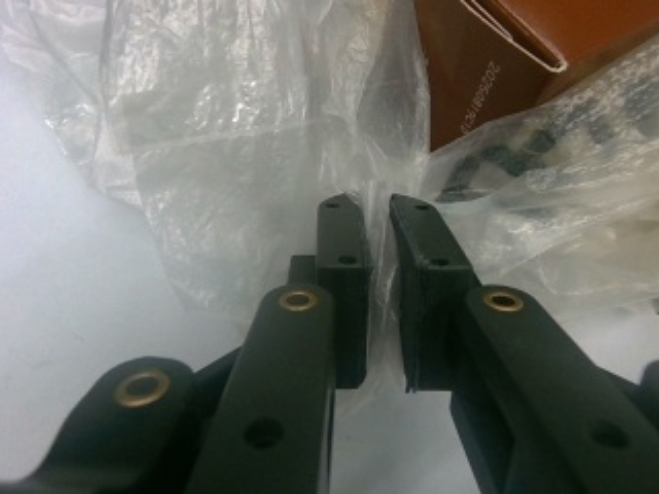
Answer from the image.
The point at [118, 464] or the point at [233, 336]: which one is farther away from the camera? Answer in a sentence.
Of the point at [118, 464] and the point at [233, 336], the one farther from the camera is the point at [233, 336].

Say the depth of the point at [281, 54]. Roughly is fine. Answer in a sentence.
Along the camera's viewing axis, the point at [281, 54] is 12 centimetres out.

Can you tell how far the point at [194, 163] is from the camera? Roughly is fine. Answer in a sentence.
The estimated depth of the point at [194, 163] from the camera is 11 centimetres.

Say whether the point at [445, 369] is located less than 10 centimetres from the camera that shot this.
Yes.

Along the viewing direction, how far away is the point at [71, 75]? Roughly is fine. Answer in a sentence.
The distance from the camera to the point at [71, 75] comes out to 14 centimetres.

